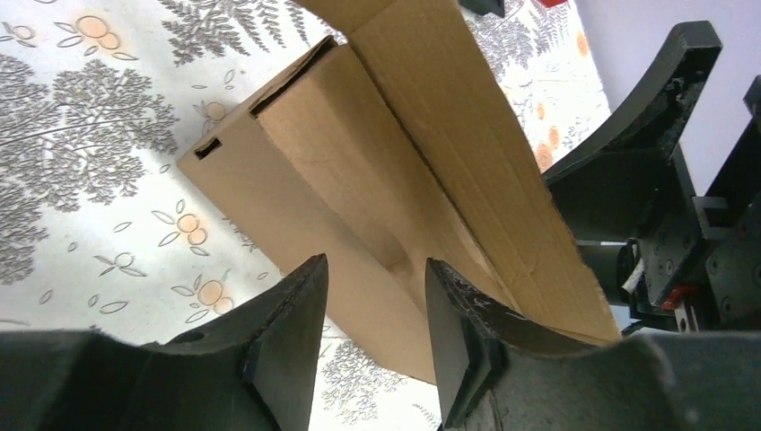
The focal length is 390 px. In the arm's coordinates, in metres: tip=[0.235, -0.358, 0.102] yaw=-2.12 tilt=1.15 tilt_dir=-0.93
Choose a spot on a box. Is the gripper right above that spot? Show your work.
Box: pixel (365, 166)
Spot straight below the gripper: (376, 268)
Gap right in the picture ≈ -0.015 m
Gap up in the picture ≈ 0.036 m
Picture right, in the arm's axes = (cos(yaw), sin(yaw)) = (cos(-2.12), sin(-2.12)) = (-0.522, -0.853)
Picture up, in the arm's axes = (-sin(yaw), cos(yaw)) = (0.853, -0.522)
Move = gap right × picture right + gap up × picture up = -0.015 × (-0.522, -0.853) + 0.036 × (0.853, -0.522) = (0.039, -0.006) m
Goal = tip + move = (0.235, -0.358) + (0.039, -0.006) = (0.274, -0.364) m
Distance to move = √(0.039² + (-0.006)²) = 0.039 m
Lined up (within 0.02 m)? 0.039 ≥ 0.02, so no
